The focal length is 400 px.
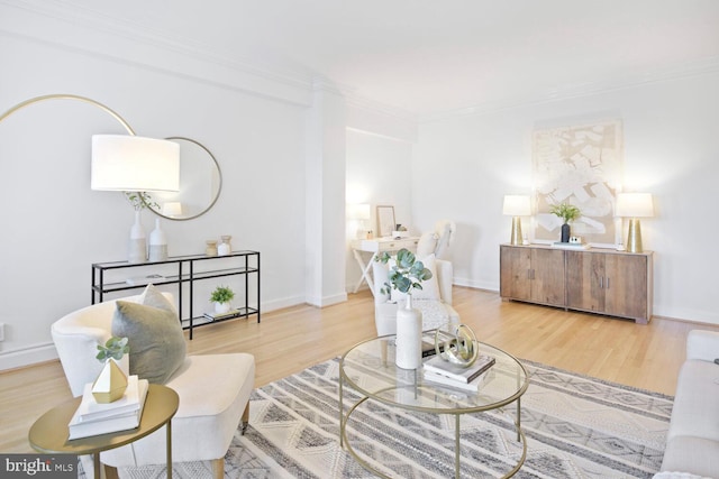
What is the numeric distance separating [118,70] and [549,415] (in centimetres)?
397

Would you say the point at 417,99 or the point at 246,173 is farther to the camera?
the point at 417,99

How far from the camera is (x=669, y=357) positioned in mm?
3137

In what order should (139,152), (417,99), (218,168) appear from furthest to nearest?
(417,99)
(218,168)
(139,152)

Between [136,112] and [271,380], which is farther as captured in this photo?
[136,112]

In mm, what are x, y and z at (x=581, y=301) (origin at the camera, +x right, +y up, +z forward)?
(2453, -683, 4438)

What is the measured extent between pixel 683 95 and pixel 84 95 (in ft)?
18.4

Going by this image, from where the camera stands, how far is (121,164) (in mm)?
2426

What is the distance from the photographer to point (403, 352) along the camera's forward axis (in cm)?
190

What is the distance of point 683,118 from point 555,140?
1234 millimetres

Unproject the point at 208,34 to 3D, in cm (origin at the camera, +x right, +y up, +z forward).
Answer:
(-129, 175, 342)

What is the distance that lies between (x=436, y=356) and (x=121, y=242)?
9.26 ft

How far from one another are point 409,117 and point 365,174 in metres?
1.21

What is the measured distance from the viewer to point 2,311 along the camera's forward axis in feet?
9.31

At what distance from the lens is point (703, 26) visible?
3262 millimetres

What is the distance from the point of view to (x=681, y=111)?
418 cm

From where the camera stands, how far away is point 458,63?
13.3 feet

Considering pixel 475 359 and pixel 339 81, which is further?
pixel 339 81

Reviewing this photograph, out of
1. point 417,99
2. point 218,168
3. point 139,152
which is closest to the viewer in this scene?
point 139,152

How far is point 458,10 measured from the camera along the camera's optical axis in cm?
300

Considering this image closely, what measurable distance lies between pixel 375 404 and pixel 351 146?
153 inches

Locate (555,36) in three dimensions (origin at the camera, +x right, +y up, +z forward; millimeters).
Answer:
(1676, 1739, 3432)

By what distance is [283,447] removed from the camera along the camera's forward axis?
1943 millimetres
